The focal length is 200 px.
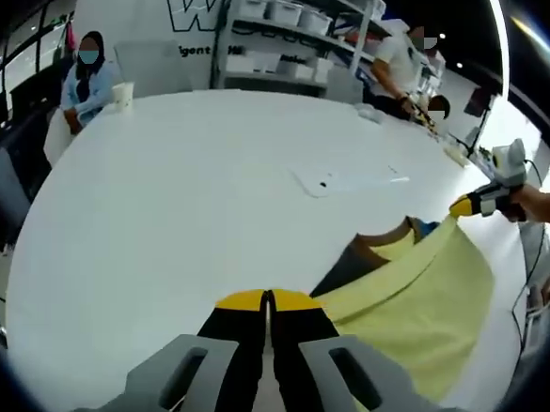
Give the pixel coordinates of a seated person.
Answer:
(85, 72)

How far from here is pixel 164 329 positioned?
11.3 cm

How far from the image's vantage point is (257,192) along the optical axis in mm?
247

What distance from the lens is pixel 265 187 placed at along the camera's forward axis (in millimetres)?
259

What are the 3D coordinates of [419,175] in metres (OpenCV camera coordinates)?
(0.378, -0.074, 0.416)

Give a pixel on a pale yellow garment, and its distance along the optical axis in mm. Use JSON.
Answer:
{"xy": [428, 302], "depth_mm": 152}

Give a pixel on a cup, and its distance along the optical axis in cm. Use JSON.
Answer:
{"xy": [122, 94], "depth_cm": 36.6}

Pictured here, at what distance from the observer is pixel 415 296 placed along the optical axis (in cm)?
15.8

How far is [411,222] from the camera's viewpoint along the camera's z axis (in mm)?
252

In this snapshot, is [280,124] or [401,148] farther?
[401,148]

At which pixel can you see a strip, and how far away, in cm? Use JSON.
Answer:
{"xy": [343, 178], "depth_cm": 31.3}

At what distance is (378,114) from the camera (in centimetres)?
74.0

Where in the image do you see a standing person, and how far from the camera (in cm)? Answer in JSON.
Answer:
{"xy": [400, 68], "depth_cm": 89.5}

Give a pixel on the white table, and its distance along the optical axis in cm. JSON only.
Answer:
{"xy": [183, 208], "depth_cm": 20.6}

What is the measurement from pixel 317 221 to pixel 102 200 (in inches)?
10.80

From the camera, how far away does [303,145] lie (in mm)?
377

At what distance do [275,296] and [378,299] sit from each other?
0.349ft

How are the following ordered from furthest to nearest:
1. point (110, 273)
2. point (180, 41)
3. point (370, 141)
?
point (180, 41)
point (370, 141)
point (110, 273)

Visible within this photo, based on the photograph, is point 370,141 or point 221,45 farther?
point 221,45

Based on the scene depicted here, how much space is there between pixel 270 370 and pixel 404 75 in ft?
5.086

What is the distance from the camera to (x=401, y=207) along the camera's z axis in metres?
0.288

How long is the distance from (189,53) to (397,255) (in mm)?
2413

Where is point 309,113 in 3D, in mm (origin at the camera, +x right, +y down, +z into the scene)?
(111, -293, 577)
